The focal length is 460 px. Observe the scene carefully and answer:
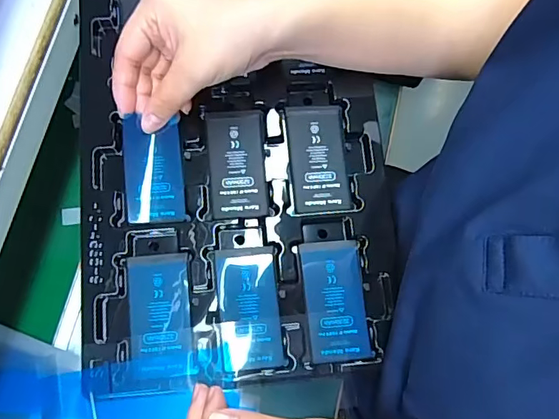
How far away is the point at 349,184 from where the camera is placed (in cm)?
35.6

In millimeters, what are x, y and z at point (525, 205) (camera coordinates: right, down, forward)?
(110, -1, 212)

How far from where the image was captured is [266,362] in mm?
319

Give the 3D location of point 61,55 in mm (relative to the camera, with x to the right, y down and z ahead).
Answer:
(-194, -136, 408)

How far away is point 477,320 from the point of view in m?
0.221

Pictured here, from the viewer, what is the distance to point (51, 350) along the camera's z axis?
0.513 meters

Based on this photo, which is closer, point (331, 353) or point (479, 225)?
point (479, 225)

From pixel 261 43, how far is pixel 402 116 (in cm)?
34.7

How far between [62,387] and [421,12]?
50.6 cm

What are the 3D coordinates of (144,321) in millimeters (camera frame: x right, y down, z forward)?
(-95, 79, 317)

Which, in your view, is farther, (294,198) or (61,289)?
(61,289)

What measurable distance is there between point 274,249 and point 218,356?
0.086 metres

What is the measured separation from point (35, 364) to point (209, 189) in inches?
13.24

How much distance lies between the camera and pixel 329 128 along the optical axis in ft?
1.200

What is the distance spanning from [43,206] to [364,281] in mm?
451

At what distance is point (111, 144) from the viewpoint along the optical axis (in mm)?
342

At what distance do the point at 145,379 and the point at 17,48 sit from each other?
667 mm

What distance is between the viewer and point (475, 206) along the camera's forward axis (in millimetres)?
232

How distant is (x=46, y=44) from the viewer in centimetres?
36.8

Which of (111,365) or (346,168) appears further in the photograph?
(346,168)

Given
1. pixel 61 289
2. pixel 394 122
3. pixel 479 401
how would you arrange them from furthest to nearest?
pixel 394 122 → pixel 61 289 → pixel 479 401

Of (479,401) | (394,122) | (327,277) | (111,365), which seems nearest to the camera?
(479,401)

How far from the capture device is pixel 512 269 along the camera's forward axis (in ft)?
0.693
